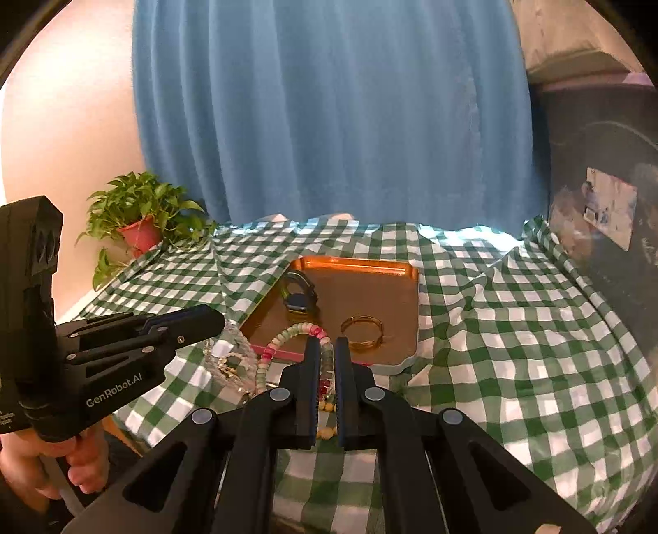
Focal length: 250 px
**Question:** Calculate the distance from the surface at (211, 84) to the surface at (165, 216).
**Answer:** 40.9 cm

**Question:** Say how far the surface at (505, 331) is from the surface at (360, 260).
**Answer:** 29.8 cm

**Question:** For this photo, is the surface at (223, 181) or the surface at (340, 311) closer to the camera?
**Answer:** The surface at (340, 311)

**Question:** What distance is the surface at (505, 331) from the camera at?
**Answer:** 29.6 cm

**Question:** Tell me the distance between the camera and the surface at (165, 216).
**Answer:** 60.3 cm

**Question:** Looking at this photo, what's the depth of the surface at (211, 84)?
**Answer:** 50.2 cm

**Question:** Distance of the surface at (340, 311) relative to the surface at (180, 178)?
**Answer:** 73.5 cm

